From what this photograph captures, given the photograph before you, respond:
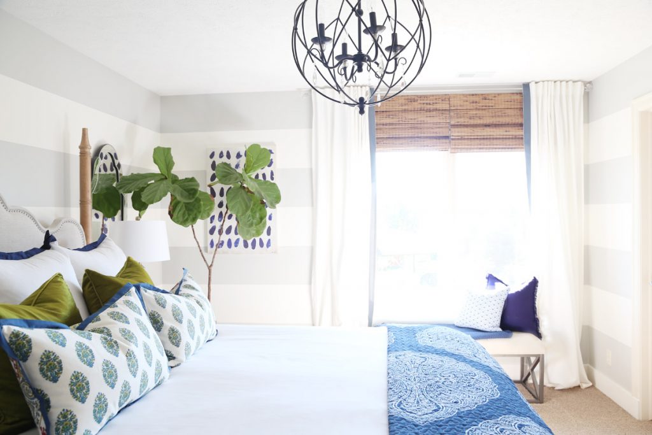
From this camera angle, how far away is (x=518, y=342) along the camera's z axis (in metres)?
3.55

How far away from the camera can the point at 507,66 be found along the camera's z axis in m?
3.54

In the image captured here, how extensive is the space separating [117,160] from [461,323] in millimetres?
2971

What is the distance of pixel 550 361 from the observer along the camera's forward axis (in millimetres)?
3871

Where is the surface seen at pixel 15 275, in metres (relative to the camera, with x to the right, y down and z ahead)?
(-1.18, 0.22, 1.77)

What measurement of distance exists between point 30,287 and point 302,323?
261 cm

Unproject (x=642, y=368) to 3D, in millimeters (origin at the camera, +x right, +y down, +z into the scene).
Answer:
(2202, 1049, 3254)

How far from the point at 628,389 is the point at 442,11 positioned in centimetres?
297

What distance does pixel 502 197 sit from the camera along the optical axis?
4.11 meters

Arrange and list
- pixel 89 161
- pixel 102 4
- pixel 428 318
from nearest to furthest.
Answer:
pixel 102 4 < pixel 89 161 < pixel 428 318

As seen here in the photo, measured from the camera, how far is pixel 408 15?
265 cm

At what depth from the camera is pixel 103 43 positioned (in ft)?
9.95

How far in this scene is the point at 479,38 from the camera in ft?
9.82

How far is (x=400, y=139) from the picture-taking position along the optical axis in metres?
4.09

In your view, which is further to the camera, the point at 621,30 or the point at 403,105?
the point at 403,105

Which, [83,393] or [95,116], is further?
[95,116]

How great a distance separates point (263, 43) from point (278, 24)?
12.5 inches

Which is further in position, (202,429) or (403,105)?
(403,105)

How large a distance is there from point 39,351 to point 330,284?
292 centimetres

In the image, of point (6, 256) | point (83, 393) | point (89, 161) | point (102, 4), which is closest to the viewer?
point (83, 393)

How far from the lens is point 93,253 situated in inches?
93.9

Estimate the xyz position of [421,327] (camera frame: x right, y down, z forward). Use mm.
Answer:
(543, 629, 2672)

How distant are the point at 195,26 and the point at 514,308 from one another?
120 inches
